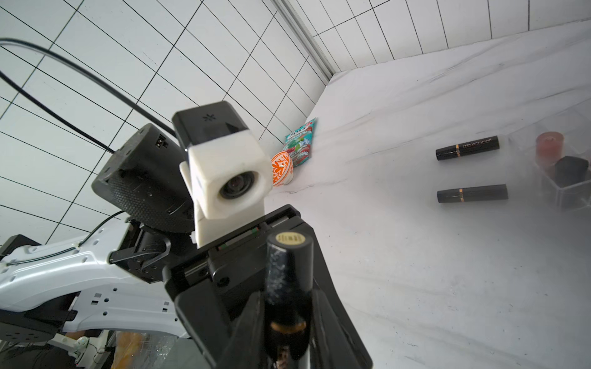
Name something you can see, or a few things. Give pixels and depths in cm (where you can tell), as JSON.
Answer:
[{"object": "clear plastic organizer", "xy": [571, 197]}, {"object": "lettered black lipstick", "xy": [467, 148], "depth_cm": 35.8}, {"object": "plain black lipstick", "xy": [472, 193], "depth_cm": 32.4}, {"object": "glossy black lipstick tube", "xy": [287, 272]}]

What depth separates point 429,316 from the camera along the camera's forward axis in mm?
303

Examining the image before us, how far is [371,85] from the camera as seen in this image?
0.619 metres

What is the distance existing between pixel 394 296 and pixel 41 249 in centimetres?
48.9

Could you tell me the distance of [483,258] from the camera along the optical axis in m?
0.295

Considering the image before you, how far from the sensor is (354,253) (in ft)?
1.375

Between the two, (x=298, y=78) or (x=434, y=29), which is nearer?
(x=434, y=29)

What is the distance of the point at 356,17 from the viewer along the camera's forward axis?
57.5 centimetres

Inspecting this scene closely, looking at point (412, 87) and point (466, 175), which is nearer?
point (466, 175)

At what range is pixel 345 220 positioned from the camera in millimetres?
467

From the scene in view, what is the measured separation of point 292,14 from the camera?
2.229ft

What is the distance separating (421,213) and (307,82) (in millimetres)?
599

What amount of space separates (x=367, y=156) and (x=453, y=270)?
272 millimetres

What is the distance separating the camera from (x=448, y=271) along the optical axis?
1.026 ft

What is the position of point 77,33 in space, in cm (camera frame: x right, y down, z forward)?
(-48.0, -31.0, 43.7)

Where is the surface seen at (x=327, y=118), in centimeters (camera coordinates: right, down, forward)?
(10.1, -20.4, 69.4)

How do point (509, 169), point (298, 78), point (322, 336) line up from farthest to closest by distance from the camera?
point (298, 78) > point (509, 169) > point (322, 336)

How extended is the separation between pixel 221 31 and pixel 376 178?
569 millimetres
